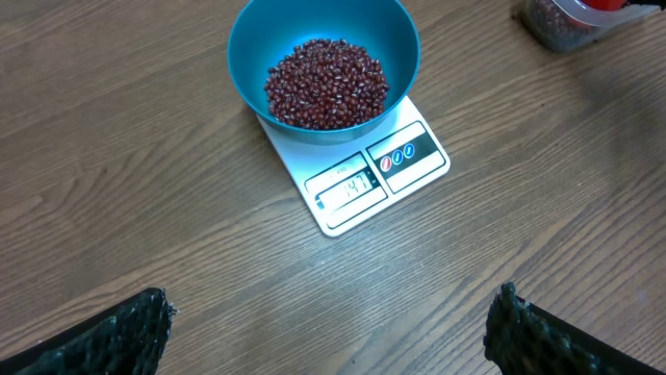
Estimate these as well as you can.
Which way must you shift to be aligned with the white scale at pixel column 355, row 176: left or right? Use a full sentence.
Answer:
The lateral correction needed for the white scale is to the right.
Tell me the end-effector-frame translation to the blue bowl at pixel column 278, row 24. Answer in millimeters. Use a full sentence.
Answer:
The TCP reaches the blue bowl at pixel column 278, row 24 after a tool-frame translation of 57 millimeters left, 71 millimeters up and 308 millimeters forward.
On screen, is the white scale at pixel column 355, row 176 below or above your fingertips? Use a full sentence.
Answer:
In the image, the white scale at pixel column 355, row 176 is above the fingertips.
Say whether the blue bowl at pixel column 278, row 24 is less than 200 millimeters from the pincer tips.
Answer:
Nope.
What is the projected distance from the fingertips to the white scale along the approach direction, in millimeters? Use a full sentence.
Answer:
Only counting the approach direction, the white scale is forward of the fingertip plane by 245 millimeters.
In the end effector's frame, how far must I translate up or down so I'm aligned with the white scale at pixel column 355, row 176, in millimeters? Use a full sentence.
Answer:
The TCP, moving up or down in the gripper frame to center on the white scale at pixel column 355, row 176, needs to go 69 millimeters down.
